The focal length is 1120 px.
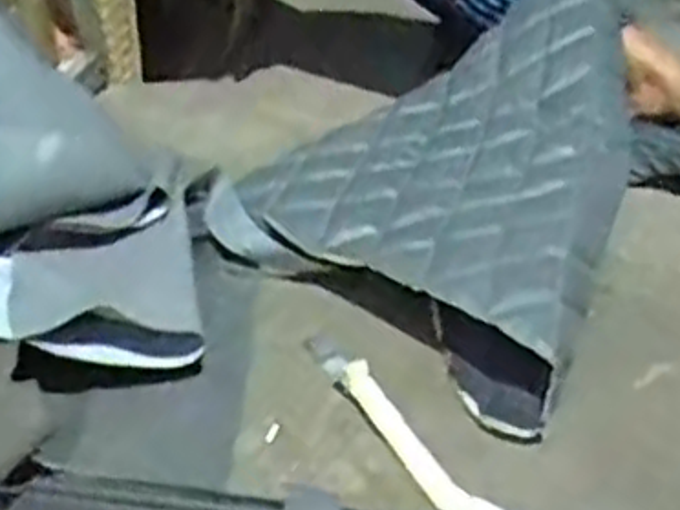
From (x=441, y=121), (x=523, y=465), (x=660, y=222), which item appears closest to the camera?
(x=523, y=465)

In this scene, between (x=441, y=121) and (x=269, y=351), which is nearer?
(x=269, y=351)

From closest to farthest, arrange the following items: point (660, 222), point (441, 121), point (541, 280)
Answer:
1. point (541, 280)
2. point (660, 222)
3. point (441, 121)

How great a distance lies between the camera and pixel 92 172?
873 millimetres

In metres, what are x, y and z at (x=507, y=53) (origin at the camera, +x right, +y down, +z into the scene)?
(0.162, -0.194, 1.084)

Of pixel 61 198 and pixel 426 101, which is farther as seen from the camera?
pixel 426 101

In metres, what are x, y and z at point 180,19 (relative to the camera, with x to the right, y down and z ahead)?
(-0.187, -0.277, 1.357)

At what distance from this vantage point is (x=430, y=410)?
0.77 meters

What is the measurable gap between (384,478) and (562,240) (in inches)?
9.37

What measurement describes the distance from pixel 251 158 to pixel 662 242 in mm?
385

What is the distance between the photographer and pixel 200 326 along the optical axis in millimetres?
810

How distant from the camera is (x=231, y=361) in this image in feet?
2.64

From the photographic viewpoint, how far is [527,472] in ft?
2.38

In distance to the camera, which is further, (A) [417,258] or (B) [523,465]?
(A) [417,258]

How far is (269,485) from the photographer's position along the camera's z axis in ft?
2.33

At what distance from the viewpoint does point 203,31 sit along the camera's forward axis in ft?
4.47

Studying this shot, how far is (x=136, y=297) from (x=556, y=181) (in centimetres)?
34.8

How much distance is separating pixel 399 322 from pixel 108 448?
0.24 meters

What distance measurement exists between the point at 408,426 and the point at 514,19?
499 mm

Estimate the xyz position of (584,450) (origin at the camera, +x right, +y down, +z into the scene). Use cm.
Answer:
(16.4, 13.1, 73.5)

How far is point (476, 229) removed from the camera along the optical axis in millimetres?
855

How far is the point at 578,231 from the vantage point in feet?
2.84

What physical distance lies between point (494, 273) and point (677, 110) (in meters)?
0.44
